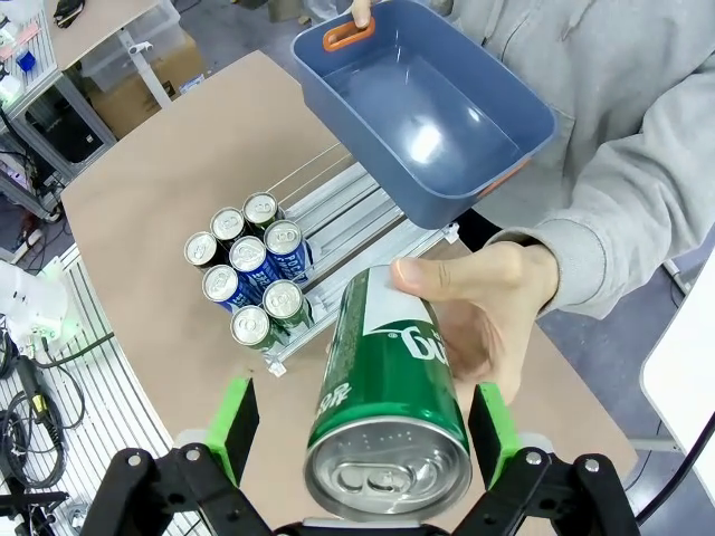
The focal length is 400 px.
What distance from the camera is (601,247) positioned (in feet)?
0.874

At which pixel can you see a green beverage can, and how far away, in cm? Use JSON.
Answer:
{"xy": [388, 393], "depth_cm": 10.7}

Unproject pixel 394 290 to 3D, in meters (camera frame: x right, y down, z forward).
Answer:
(0.018, 0.006, 0.187)

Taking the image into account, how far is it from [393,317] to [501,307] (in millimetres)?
78

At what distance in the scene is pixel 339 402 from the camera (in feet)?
0.361

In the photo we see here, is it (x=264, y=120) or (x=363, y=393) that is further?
(x=264, y=120)

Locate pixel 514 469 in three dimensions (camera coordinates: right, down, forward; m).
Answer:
(0.040, 0.049, 0.089)

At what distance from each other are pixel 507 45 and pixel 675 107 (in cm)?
22.4

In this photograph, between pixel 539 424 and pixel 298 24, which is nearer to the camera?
pixel 539 424

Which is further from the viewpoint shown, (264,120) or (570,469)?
(264,120)

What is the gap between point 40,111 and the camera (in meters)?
1.566

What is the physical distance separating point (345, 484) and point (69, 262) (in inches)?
41.67

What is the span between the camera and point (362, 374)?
4.67 inches

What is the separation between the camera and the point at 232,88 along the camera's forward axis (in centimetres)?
81.4

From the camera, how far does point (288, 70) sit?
76.36 inches

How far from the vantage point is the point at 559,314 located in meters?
1.518

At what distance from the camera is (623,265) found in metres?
0.284

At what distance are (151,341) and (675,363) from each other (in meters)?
0.979
